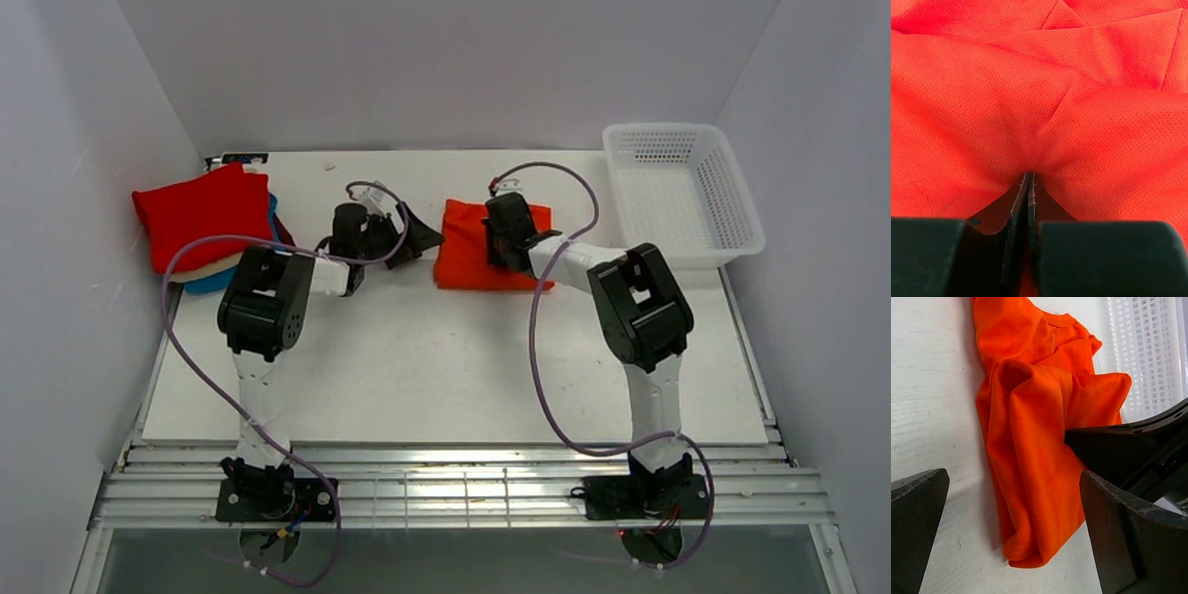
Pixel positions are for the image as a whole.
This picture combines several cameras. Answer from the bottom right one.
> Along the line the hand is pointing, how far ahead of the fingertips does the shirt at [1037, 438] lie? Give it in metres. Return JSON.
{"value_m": 0.041}
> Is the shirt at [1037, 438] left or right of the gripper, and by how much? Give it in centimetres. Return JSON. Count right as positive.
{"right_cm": 1.8}
